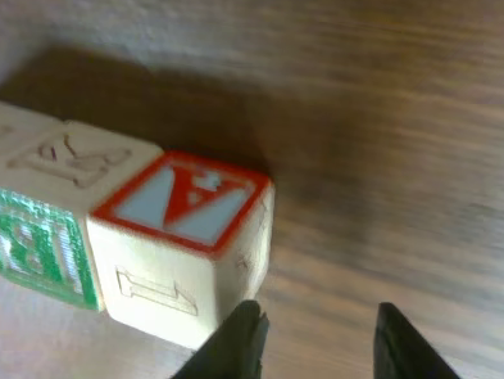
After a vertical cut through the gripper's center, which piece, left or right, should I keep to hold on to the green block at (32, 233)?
left
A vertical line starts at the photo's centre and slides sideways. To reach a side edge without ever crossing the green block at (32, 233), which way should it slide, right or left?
right
